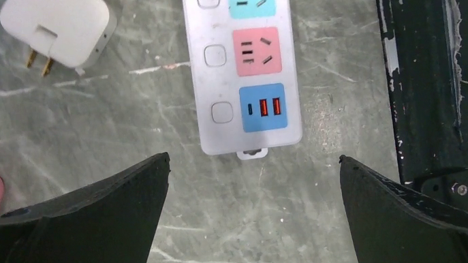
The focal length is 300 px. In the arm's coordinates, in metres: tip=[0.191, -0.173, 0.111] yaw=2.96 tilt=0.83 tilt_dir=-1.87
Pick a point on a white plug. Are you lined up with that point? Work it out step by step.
White plug: pixel (56, 16)
Where the gripper would land if lowered vertically: (246, 143)
Gap right in the image: about -0.137 m
Gap up in the image: about 0.093 m
Image right, in the arm's axes = (cos(yaw), sin(yaw)) = (cos(2.96), sin(2.96)) = (-0.984, 0.181)
Image up, in the arm's axes = (-sin(yaw), cos(yaw)) = (-0.181, -0.984)
Move = gap right * image right + gap up * image up = -0.137 * (-0.984, 0.181) + 0.093 * (-0.181, -0.984) = (0.118, -0.116) m
New position = tip + move = (0.191, -0.173) + (0.118, -0.116) = (0.309, -0.289) m
Distance to move = sqrt(0.118^2 + (-0.116)^2) = 0.165 m
Lined up (within 0.02 m)? 0.165 >= 0.02, so no
